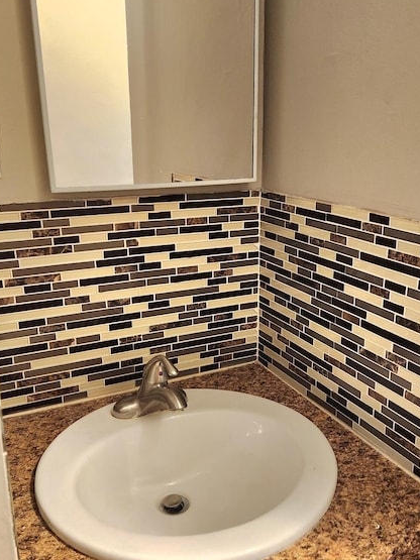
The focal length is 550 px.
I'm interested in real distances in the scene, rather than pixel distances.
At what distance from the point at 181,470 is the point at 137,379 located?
8.9 inches

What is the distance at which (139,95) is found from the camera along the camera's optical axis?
107cm

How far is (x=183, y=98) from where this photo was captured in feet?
3.70

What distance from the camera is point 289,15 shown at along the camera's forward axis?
1.07m

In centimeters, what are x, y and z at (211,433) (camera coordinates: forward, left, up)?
(110, 0, -31)

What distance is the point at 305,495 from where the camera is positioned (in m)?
0.83

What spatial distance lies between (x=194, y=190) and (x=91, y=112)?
0.26m

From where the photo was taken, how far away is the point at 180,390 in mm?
1070

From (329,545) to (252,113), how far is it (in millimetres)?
831

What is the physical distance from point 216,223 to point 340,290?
0.32 meters

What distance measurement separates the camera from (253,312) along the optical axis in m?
1.30

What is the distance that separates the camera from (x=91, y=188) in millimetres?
1042

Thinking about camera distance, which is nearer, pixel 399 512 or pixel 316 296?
pixel 399 512

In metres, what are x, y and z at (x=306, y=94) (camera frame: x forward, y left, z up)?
(1.05, -0.18, 0.35)

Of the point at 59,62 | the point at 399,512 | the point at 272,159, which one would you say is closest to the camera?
the point at 399,512

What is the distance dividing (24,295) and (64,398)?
238 mm

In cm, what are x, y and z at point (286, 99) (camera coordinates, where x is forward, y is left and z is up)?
(111, -15, 36)

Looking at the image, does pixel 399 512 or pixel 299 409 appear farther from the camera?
pixel 299 409

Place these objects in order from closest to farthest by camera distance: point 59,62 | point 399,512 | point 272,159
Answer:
1. point 399,512
2. point 59,62
3. point 272,159

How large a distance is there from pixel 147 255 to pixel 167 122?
10.5 inches

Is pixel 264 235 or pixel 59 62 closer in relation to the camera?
pixel 59 62

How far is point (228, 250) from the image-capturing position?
123cm

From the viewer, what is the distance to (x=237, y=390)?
1.20 metres
